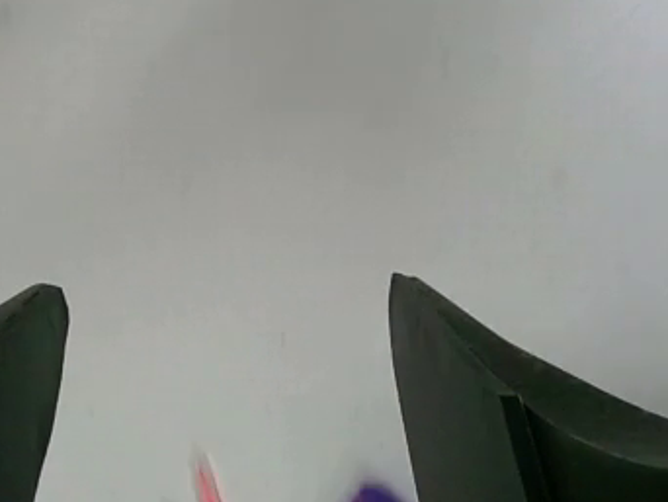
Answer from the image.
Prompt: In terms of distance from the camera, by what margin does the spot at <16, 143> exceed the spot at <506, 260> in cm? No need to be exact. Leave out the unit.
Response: 13

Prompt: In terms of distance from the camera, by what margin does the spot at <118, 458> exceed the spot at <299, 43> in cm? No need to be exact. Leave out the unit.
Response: 9

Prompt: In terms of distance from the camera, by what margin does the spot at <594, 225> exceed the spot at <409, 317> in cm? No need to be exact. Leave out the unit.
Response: 13

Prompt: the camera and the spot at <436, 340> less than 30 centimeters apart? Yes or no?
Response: Yes

